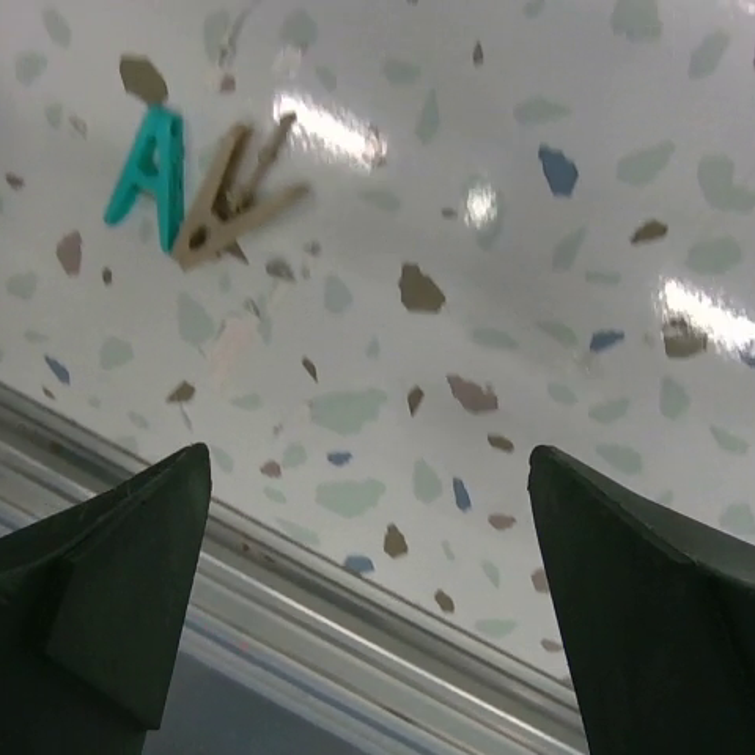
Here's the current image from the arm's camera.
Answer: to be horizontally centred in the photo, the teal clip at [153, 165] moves right.
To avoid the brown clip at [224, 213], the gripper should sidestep right.
